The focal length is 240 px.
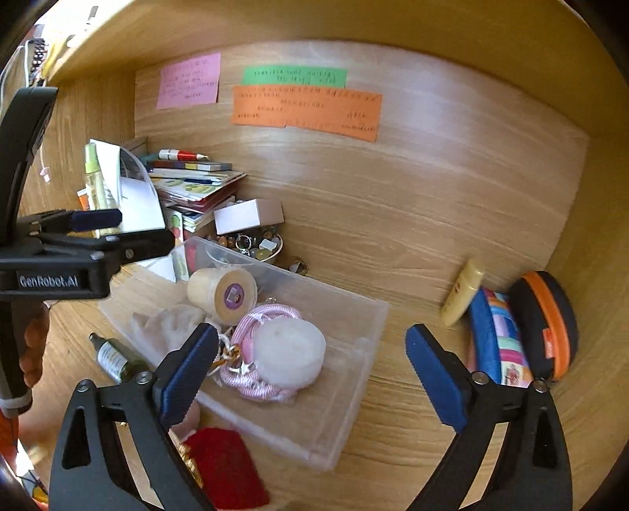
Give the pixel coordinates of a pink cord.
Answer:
(271, 315)

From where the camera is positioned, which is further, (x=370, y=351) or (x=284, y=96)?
(x=284, y=96)

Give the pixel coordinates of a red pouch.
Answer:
[228, 468]

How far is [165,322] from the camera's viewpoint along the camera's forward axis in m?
0.195

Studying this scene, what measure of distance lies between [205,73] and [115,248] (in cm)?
34.1

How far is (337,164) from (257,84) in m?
0.163

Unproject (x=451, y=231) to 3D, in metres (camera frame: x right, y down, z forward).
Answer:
(0.194, -0.040, 0.293)

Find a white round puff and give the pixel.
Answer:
(289,350)

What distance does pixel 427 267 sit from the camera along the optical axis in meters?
0.331

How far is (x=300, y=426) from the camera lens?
0.189 metres

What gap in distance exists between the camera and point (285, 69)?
0.804 ft

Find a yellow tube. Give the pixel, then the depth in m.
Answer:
(462, 293), 0.279 m

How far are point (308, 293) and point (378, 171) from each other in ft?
0.580

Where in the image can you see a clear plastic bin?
(378, 311)

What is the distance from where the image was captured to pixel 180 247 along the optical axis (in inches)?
11.96

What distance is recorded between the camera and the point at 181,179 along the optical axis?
293mm

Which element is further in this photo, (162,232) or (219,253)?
(219,253)

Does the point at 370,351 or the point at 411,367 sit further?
the point at 411,367

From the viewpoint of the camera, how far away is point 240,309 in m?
0.261

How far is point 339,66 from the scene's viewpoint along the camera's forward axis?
0.226 m

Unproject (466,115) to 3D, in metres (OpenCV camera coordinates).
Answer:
(0.188, -0.176, 0.210)

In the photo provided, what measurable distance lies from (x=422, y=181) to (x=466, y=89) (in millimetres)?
141
